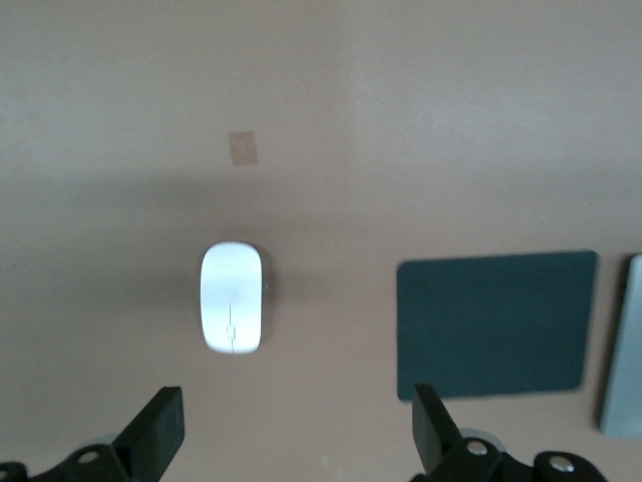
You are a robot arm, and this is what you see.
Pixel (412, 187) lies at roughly 377 mm from the camera.
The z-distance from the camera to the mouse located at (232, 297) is 381 mm.
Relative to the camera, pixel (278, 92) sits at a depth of 351 mm.
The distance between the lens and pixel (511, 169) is 376 mm.
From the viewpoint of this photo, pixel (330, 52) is 345 mm away.
